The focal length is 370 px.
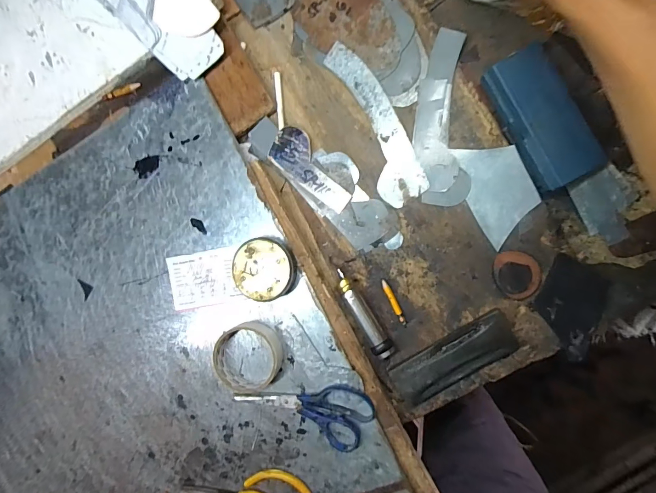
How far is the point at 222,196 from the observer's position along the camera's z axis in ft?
1.57

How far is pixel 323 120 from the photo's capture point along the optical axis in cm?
47.5

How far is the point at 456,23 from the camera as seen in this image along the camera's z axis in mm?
450

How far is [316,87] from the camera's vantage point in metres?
0.47

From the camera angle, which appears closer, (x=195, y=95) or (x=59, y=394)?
(x=195, y=95)

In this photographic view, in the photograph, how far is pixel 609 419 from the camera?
49.18 inches

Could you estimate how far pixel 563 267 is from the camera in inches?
17.09

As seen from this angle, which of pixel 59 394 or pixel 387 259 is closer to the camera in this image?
pixel 387 259

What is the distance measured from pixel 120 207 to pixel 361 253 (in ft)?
1.11

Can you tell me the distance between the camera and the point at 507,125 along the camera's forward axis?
0.43 meters

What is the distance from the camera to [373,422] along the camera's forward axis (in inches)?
17.53

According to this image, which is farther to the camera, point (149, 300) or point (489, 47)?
point (149, 300)

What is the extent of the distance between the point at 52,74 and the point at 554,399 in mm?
1555

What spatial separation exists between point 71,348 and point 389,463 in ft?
1.53

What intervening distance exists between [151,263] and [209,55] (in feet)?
0.92

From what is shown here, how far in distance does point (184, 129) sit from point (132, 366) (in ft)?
1.09

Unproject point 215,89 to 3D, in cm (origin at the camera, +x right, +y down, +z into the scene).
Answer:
(-14.5, -20.1, 47.3)

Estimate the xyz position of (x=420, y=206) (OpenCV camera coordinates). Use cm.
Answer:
(11.4, -4.9, 45.6)

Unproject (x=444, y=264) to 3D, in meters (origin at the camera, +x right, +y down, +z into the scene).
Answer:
(0.144, 0.022, 0.454)

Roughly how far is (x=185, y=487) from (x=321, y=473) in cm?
19.8

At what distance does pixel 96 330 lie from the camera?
52.3cm
